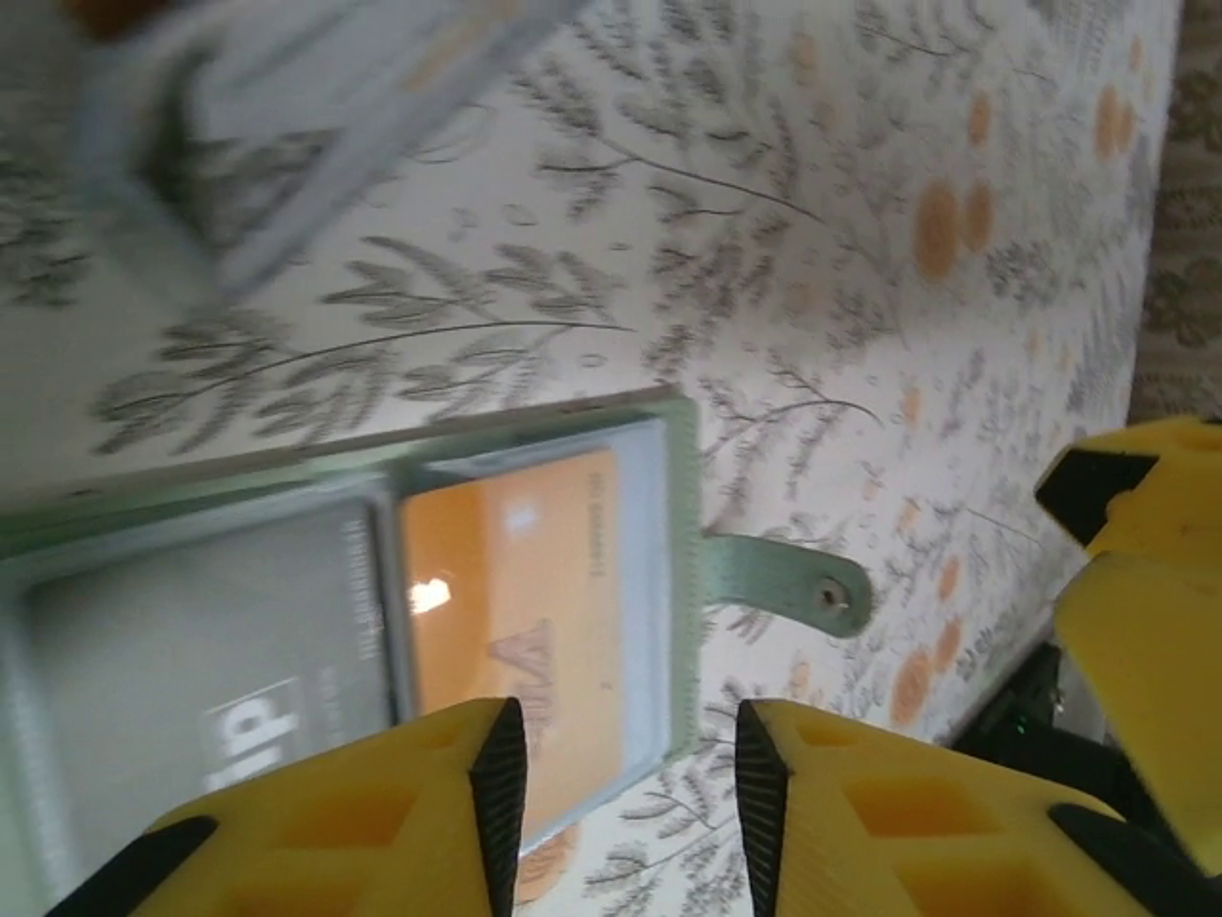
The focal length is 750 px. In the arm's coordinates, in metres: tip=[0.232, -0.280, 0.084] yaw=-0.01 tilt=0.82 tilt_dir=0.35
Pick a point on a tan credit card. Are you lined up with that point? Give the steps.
Tan credit card: pixel (510, 553)
Where the gripper would land if lowered straight down: (388, 602)
Error right in the picture ≈ 0.027 m
Error up in the picture ≈ 0.004 m
Picture right, in the arm's axes = (cos(yaw), sin(yaw)) = (cos(-0.01), sin(-0.01)) = (1.000, -0.010)
Picture up, in the arm's axes = (-sin(yaw), cos(yaw)) = (0.010, 1.000)
Move = error right * picture right + error up * picture up = 0.027 * (1.000, -0.010) + 0.004 * (0.010, 1.000) = (0.027, 0.004) m
Goal = tip + move = (0.232, -0.280) + (0.027, 0.004) = (0.259, -0.276) m
Length of the move = sqrt(0.027^2 + 0.004^2) = 0.027 m
Lined up (within 0.02 m)? 0.027 >= 0.02, so no
